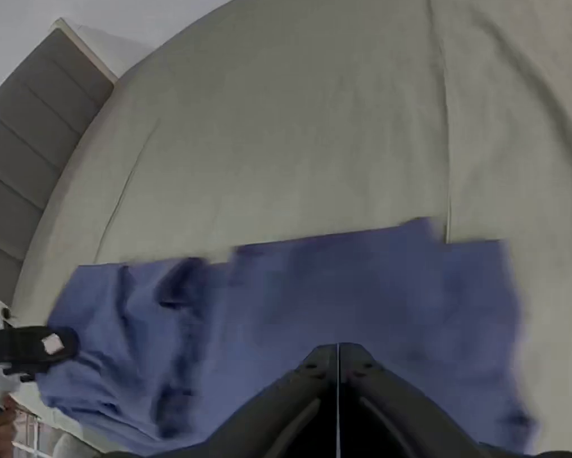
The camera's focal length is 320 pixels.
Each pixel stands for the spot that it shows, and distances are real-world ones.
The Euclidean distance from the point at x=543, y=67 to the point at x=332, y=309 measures 308 mm.
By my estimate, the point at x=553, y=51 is 218 mm from the camera.
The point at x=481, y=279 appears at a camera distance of 177 mm.
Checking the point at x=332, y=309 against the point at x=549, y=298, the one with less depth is the point at x=549, y=298.
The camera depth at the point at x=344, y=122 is 311 mm.
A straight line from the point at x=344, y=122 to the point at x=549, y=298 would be 247 mm long.
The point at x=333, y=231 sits 255 mm from the camera.
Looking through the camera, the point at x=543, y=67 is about 217 mm away.
